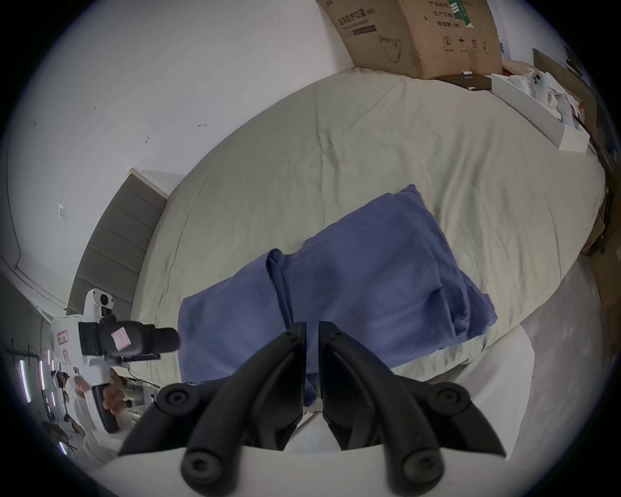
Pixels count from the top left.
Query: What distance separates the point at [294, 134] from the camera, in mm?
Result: 433 mm
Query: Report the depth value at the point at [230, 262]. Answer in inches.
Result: 12 in
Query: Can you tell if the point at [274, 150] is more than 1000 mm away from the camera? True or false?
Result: false
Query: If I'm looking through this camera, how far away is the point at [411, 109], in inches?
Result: 11 in
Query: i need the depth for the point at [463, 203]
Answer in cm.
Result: 17 cm
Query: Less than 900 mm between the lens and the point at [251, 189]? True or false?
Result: true
